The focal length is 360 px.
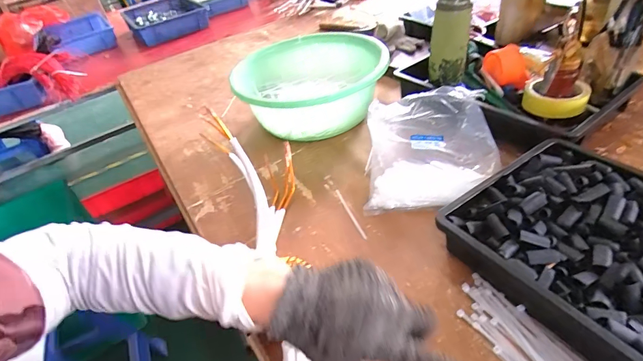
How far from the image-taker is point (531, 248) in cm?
40.1

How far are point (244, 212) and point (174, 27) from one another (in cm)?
114.5

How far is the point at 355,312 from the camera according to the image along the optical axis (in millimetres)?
271

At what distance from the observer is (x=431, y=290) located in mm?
447

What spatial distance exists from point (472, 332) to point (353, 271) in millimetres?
194

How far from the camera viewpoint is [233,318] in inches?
11.72

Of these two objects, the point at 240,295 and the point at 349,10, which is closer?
the point at 240,295

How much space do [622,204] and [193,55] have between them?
1176 millimetres

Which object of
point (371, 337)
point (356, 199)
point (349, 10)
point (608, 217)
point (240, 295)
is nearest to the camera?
point (371, 337)

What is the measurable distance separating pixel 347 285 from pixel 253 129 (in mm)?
542

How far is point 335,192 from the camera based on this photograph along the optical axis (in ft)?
1.979

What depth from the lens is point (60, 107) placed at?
110.9 cm

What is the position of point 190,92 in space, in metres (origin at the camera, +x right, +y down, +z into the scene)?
(-0.356, -0.238, 0.986)

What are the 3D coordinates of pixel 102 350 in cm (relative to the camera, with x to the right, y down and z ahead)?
(-69.0, 53.8, 114.8)

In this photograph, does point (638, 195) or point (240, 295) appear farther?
point (638, 195)

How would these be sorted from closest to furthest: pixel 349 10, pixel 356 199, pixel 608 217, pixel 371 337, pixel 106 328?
pixel 371 337, pixel 608 217, pixel 356 199, pixel 106 328, pixel 349 10

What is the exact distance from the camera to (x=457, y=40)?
664mm

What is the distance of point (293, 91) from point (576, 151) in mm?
543

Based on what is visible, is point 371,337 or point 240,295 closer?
point 371,337

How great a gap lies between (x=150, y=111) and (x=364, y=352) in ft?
2.852

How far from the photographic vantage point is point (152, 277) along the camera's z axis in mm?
300

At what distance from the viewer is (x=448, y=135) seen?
1.964ft

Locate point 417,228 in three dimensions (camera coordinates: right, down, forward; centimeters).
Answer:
(13.6, 6.8, 51.9)
